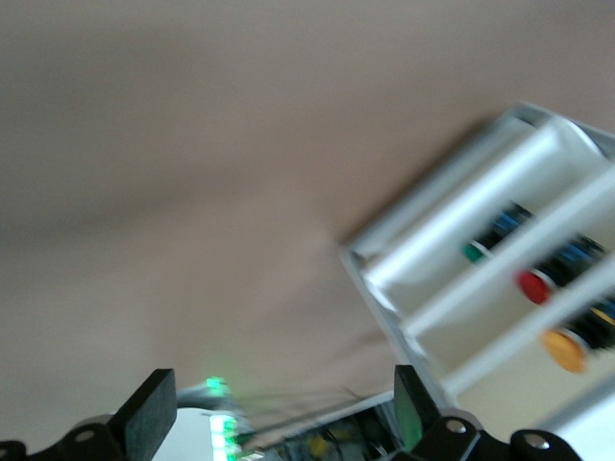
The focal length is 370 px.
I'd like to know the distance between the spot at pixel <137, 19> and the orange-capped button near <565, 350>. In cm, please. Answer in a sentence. The spot at pixel <137, 19> and the orange-capped button near <565, 350> are 43.3 cm apart.
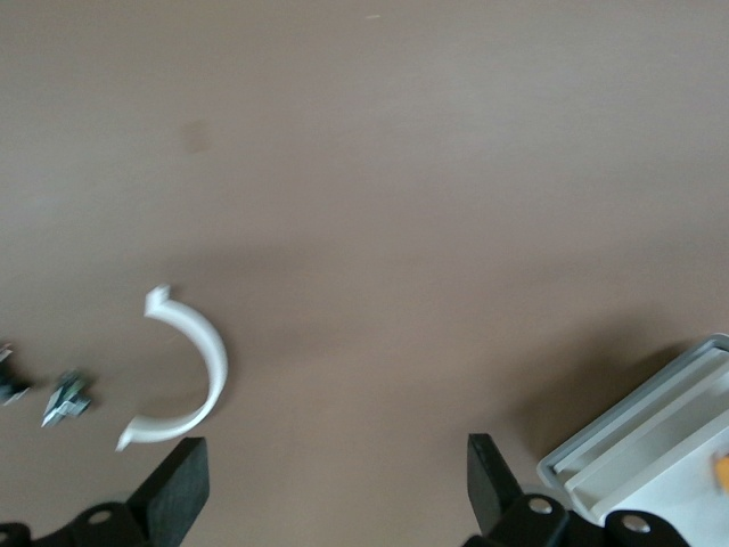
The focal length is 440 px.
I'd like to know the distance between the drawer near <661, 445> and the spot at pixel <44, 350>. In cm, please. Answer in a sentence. The drawer near <661, 445> and the spot at pixel <44, 350> are 68.6 cm apart.
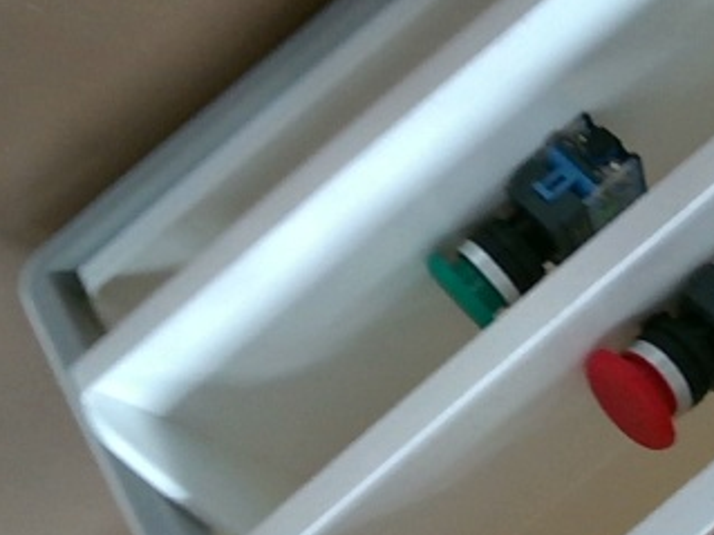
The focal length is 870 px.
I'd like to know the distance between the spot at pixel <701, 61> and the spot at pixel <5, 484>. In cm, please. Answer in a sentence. The spot at pixel <701, 61> and the spot at pixel <5, 484> are 35.5 cm apart.
